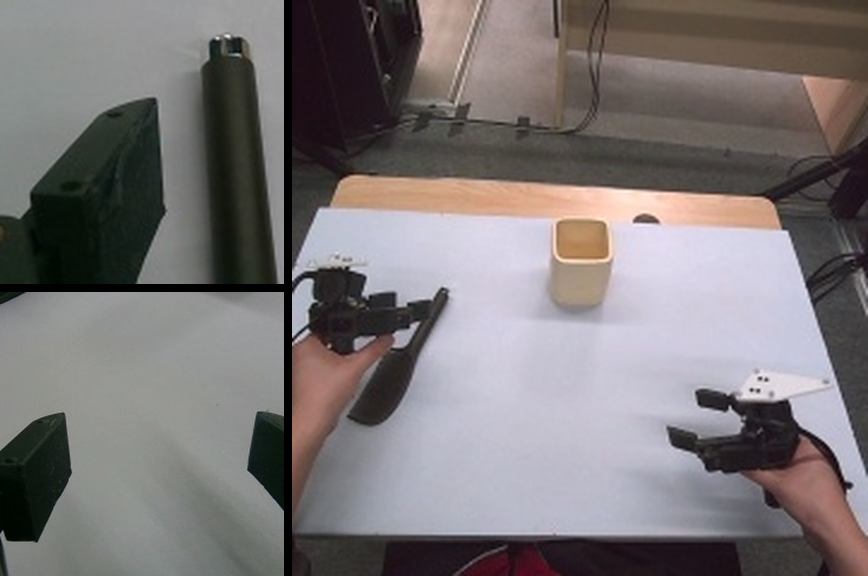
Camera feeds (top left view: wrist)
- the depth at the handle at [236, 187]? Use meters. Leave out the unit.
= 0.160
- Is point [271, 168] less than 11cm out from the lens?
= No
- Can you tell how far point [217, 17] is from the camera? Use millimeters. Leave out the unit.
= 205
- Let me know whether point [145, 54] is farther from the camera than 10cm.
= Yes
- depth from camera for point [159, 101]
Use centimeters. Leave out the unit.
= 18.3
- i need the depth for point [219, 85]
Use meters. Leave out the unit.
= 0.175
